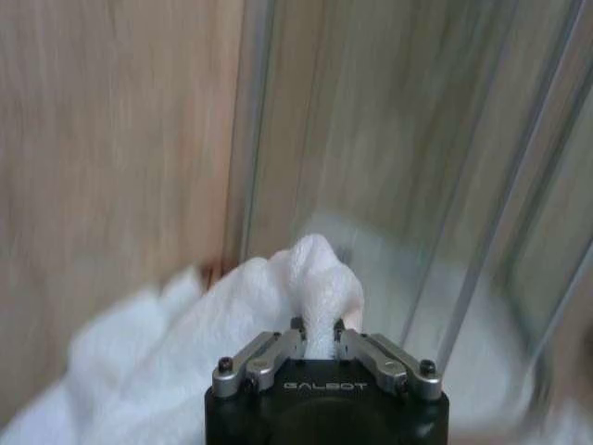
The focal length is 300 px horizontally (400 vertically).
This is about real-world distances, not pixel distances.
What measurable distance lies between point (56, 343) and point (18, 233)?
0.094 metres

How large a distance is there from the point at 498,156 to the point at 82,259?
0.497 m

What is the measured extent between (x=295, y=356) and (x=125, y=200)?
25.1 centimetres

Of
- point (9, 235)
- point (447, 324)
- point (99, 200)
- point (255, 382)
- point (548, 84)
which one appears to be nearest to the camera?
point (255, 382)

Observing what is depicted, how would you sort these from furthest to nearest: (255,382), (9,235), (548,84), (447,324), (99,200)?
(447,324) > (548,84) > (99,200) > (9,235) > (255,382)

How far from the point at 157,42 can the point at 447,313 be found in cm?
47.6

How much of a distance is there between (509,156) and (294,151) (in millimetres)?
303

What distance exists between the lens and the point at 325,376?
13.2 centimetres

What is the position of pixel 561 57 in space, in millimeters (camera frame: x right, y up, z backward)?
(322, 161, -381)

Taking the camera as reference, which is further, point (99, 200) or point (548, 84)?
point (548, 84)

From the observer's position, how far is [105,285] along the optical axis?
0.313m

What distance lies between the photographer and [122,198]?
307mm

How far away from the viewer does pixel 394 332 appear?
503mm

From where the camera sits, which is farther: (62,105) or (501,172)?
(501,172)

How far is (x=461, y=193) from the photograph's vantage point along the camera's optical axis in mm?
430

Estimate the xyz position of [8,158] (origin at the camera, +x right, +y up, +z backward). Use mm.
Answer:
(-203, 36, -206)

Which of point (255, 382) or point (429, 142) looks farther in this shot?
point (429, 142)

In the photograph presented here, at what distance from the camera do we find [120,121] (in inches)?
11.10

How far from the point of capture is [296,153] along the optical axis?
0.487 m

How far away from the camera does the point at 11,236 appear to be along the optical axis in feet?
0.720

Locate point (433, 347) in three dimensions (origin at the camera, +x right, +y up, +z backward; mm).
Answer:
(210, -145, -492)

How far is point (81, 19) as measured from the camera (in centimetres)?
22.7

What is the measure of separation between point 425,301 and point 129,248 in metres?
0.417
